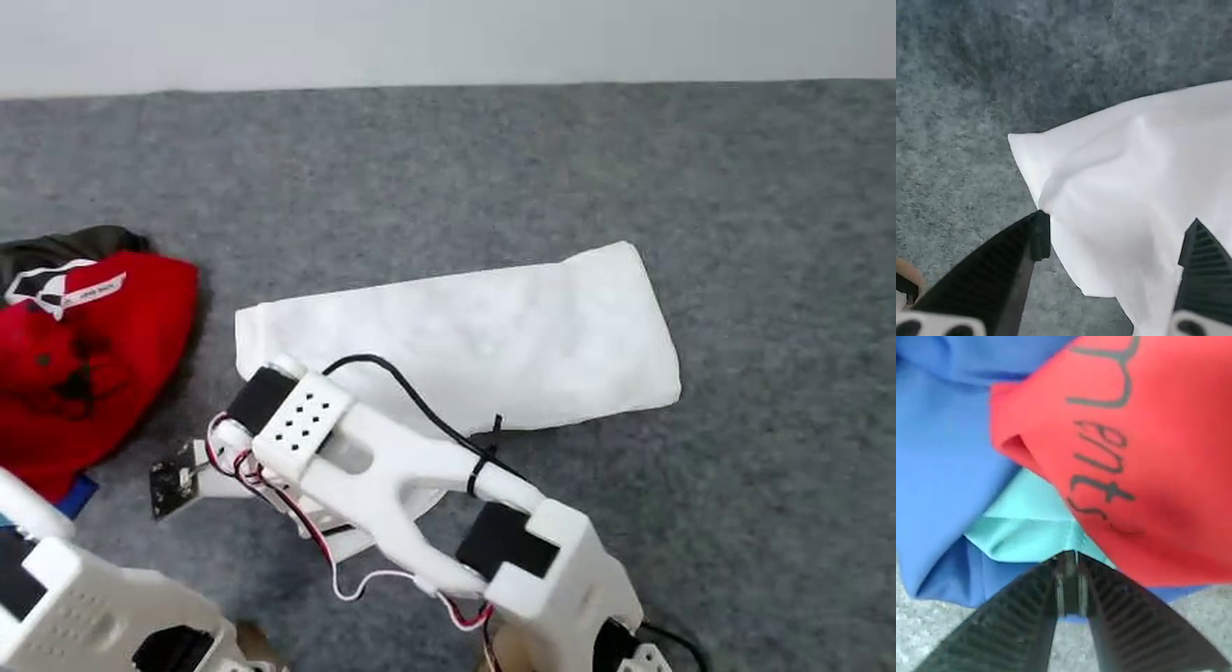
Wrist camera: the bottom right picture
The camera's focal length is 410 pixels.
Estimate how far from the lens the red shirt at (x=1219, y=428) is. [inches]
3.1 inches
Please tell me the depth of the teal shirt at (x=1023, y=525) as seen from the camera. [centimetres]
15.0 centimetres
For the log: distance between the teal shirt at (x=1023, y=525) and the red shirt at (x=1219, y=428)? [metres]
0.088 metres
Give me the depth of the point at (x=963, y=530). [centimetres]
13.3 centimetres
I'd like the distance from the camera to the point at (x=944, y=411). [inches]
5.0 inches
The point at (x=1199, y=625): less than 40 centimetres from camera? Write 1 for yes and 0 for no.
1
